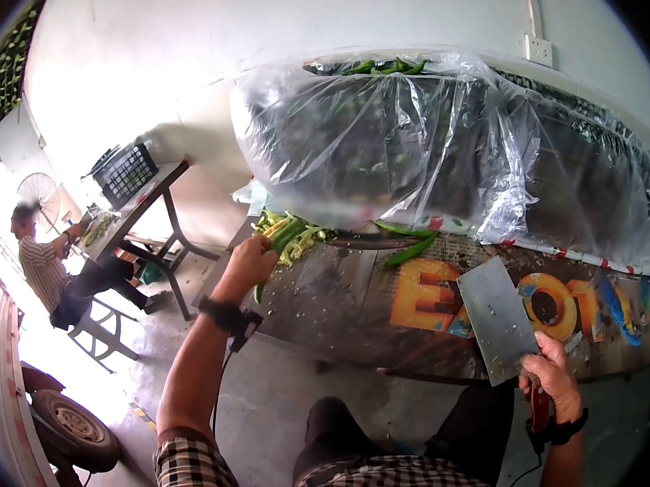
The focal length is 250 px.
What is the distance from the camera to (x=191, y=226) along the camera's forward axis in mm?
1577

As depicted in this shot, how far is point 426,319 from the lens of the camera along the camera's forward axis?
0.345 m

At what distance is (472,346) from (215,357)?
360 millimetres

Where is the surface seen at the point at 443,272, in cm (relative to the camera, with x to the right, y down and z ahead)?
(20.7, 5.0, 39.9)

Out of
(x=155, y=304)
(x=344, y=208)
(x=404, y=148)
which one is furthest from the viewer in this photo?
(x=155, y=304)

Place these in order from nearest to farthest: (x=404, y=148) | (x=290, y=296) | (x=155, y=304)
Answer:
(x=404, y=148) < (x=290, y=296) < (x=155, y=304)

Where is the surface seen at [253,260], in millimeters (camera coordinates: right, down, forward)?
(-101, 24, 345)

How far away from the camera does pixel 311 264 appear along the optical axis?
468mm

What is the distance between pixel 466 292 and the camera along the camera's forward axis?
1.079ft

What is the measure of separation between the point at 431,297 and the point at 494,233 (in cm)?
16.3

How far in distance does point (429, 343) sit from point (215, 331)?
0.295 metres

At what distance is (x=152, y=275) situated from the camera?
4.995ft

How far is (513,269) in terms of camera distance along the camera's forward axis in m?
0.365

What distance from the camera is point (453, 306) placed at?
1.158 ft

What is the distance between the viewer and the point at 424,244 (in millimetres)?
441

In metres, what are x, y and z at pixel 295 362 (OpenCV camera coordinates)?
(-0.136, 0.555, 1.064)

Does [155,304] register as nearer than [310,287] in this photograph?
No

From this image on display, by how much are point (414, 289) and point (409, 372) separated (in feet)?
0.452

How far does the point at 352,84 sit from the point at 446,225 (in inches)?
11.90

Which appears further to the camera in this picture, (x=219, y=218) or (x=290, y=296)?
(x=219, y=218)

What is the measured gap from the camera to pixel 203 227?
154.6 centimetres

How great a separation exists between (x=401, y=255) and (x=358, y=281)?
0.307ft

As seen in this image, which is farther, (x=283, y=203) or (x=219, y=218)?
(x=219, y=218)
